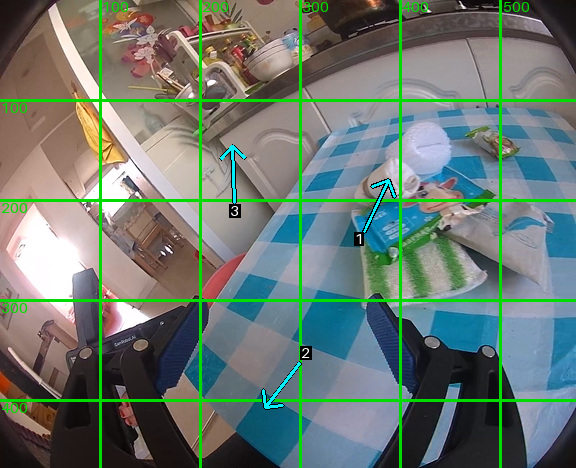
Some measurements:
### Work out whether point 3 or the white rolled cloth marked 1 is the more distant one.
point 3

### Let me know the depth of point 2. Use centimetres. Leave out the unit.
14.7

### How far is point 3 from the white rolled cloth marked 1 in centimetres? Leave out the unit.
69.3

